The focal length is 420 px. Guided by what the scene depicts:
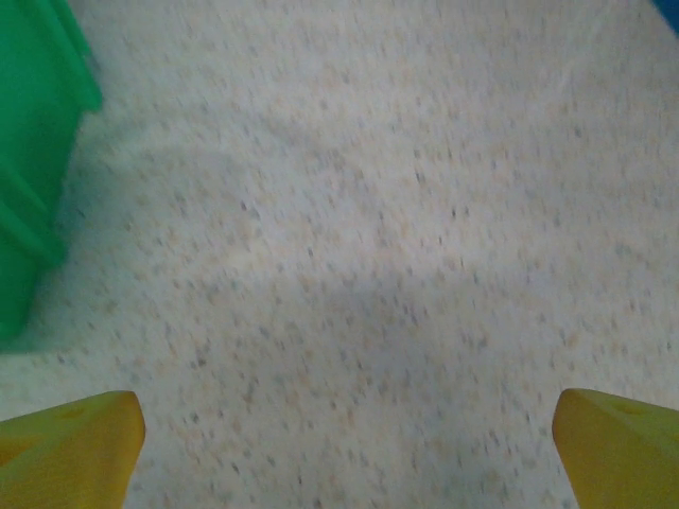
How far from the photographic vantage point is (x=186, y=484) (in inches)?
5.40

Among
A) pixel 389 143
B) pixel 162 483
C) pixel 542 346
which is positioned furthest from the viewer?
pixel 389 143

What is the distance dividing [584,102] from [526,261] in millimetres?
129

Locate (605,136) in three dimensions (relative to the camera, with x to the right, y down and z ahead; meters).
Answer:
(0.152, -0.071, 0.237)

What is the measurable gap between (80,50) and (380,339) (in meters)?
0.20

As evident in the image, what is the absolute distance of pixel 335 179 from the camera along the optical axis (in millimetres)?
205

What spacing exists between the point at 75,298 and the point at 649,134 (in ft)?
1.02

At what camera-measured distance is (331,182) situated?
20.3 centimetres

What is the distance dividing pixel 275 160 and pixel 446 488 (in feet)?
0.52

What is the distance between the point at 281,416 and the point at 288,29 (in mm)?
230

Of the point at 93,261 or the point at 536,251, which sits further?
the point at 536,251

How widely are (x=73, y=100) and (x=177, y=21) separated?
0.303ft

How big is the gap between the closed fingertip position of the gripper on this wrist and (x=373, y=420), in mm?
65

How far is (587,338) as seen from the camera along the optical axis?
0.17m

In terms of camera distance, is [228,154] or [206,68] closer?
[228,154]

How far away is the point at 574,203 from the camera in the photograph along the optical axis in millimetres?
211

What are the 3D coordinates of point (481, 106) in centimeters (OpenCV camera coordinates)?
(8.1, -8.8, 24.0)

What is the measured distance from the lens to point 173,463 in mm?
140

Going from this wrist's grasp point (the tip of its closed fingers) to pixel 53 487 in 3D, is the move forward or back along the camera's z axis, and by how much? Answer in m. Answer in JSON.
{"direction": "back", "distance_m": 0.026}

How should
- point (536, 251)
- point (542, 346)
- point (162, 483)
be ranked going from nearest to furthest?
1. point (162, 483)
2. point (542, 346)
3. point (536, 251)

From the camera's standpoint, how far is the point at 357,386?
15.8 cm

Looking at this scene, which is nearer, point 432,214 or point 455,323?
point 455,323

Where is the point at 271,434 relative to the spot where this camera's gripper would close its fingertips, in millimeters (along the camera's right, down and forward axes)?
(-26, 28, 54)

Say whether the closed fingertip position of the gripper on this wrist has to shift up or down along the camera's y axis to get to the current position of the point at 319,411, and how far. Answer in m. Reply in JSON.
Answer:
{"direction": "down", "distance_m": 0.022}

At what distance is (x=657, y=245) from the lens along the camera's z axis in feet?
0.66

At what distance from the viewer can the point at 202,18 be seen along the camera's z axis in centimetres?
25.8

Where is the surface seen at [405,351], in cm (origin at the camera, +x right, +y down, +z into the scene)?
(2.6, 3.7, 16.6)
